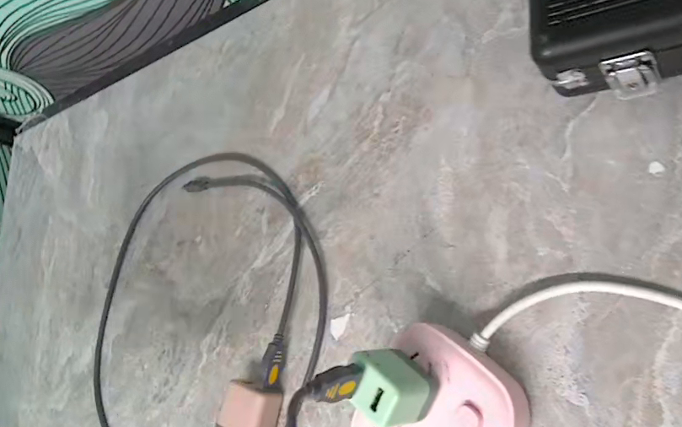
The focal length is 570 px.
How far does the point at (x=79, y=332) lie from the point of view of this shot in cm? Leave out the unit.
64.4

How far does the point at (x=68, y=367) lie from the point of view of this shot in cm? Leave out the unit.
64.2

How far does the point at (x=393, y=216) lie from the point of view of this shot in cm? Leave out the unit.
43.4

